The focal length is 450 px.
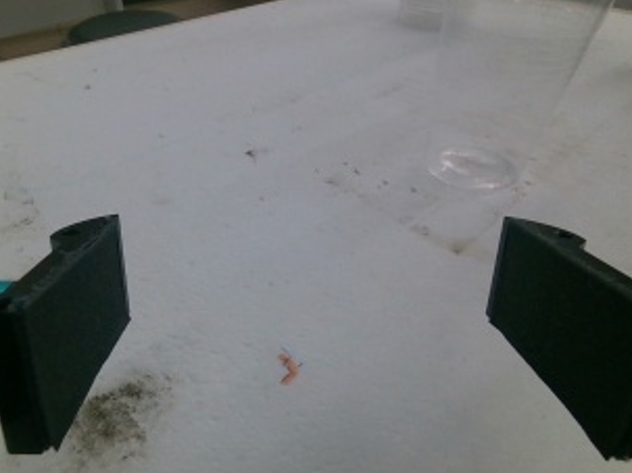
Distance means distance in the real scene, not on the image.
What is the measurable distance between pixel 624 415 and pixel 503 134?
166 mm

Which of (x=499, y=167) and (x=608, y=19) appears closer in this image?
(x=499, y=167)

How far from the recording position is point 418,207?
219 millimetres

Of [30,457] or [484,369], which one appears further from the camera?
[484,369]

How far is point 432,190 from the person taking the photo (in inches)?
9.11

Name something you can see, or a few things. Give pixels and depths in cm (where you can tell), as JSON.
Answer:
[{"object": "single clear plastic cup", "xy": [493, 101]}, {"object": "orange fleck", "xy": [288, 367], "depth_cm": 14.6}]

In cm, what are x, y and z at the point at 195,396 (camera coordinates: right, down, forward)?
(-3.7, 4.9, 13.6)

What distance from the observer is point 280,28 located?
0.434 meters

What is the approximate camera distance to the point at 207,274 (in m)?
0.176

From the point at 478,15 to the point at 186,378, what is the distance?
0.178 meters

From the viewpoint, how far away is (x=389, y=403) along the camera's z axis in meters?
0.140

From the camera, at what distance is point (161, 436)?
0.410ft

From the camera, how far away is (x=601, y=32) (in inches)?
18.27

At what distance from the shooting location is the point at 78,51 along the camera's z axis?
0.367m

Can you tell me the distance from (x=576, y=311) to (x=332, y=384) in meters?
0.079

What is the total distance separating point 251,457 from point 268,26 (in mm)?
413

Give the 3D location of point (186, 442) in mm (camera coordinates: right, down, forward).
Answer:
(-37, 58, 124)
